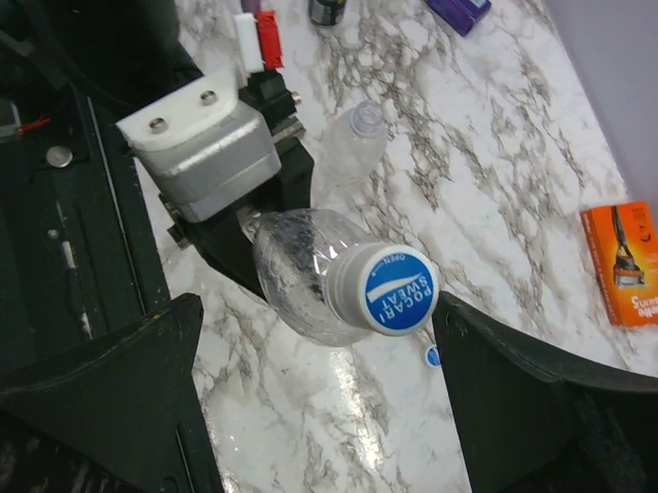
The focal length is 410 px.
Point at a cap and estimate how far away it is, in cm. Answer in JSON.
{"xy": [382, 290], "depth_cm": 12.3}
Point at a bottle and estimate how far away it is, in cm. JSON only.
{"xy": [339, 285], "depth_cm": 13.3}
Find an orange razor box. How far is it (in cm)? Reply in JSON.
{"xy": [620, 231], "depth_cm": 59.6}
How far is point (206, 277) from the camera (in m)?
0.518
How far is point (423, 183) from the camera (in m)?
0.587
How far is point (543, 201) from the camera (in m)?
0.611
